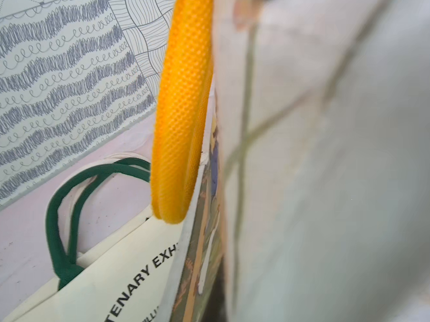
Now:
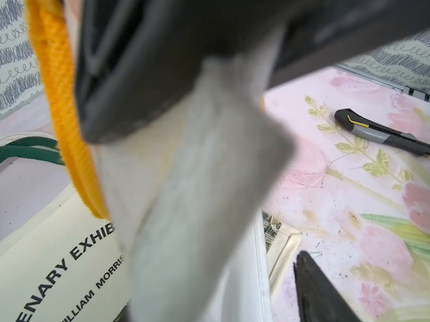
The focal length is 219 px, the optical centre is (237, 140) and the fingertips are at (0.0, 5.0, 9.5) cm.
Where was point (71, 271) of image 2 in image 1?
[151, 277]
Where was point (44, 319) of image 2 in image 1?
[130, 315]
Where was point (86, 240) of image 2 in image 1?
[165, 251]
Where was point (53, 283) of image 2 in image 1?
[138, 285]
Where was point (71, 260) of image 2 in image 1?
[153, 268]
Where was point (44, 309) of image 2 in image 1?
[130, 306]
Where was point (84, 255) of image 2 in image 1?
[163, 265]
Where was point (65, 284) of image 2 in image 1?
[146, 289]
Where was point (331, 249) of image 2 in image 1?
[408, 312]
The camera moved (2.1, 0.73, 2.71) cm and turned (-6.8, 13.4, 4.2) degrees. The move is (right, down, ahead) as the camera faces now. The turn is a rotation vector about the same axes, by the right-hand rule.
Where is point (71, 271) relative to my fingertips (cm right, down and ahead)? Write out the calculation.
In image 1: (151, 277)
Lens distortion: small
Without the rotation = (151, 277) rotated by (6.8, -13.4, -4.2) degrees = (104, 265)
Disparity in x = 104 − 71 = 33 px
Pixels from centre = 104 − 237 = -133 px
Depth = (focal length × move right − pixels from centre × move ahead) ÷ disparity = (219 × 2.1 − (-133) × 2.71) ÷ 33 = (459.9 − (-360.43)) ÷ 33 = 820.33 ÷ 33 = 24.9 cm
Right of the camera ≈ -19.0 cm
Down from the camera ≈ 14.1 cm
Offset = (right, down, depth) − fingertips = (-19.0, 14.1, 24.9) − (0.0, 5.0, 9.5) = (-19.0, 9.1, 15.4) cm
Would closing now pinch that exact spot? no
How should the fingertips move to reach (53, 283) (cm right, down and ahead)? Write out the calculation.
In image 1: (138, 285)
Lens distortion: small
Without the rotation = (138, 285) rotated by (6.8, -13.4, -4.2) degrees = (90, 276)
Disparity in x = 90 − 53 = 37 px
Pixels from centre = 90 − 237 = -147 px
Depth = (focal length × move right − pixels from centre × move ahead) ÷ disparity = (219 × 2.1 − (-147) × 2.71) ÷ 37 = (459.9 − (-398.37)) ÷ 37 = 858.27 ÷ 37 = 23.2 cm
Right of the camera ≈ -19.5 cm
Down from the camera ≈ 14.3 cm
Offset = (right, down, depth) − fingertips = (-19.5, 14.3, 23.2) − (0.0, 5.0, 9.5) = (-19.5, 9.3, 13.7) cm
Would closing now pinch that exact spot? no
